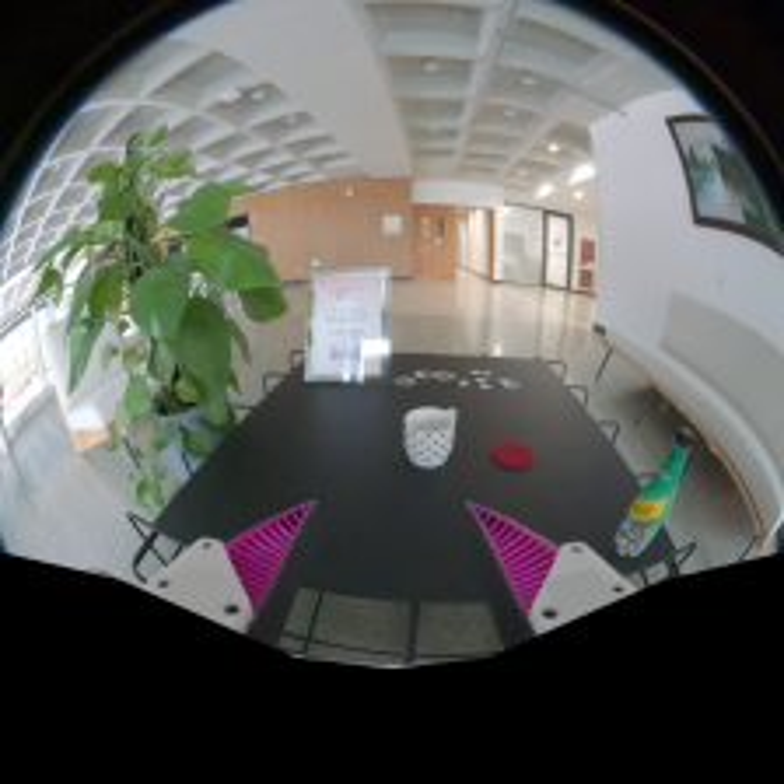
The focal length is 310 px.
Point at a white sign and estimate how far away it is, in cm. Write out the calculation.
Position in the image: (348, 330)
Opposite edges: (346, 271), (346, 379)
Span in pixels = 379 - 271 = 108 px
Actual span ≈ 32.2 cm
Depth = focal length · actual span / span in pixels = 310 · 32.2 / 108 = 92.4 cm
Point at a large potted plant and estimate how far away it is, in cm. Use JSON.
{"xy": [173, 278], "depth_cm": 44.4}
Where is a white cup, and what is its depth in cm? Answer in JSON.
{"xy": [428, 435], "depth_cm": 50.3}
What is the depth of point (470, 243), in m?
6.627
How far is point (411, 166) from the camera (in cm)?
514.6
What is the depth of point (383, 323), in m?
0.859
